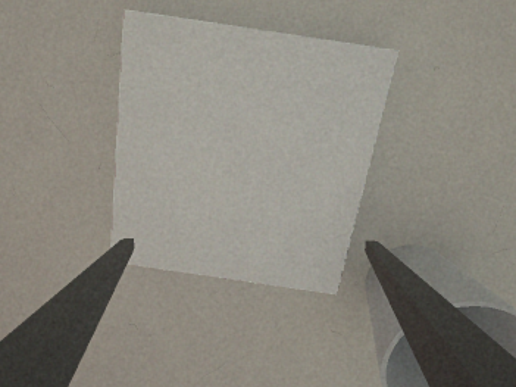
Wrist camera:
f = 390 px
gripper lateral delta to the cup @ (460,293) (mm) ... right by 115
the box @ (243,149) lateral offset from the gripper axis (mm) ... left by 4
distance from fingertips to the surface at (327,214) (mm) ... 132
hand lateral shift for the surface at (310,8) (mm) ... right by 38
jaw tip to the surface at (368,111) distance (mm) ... 137
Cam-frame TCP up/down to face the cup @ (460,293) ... down
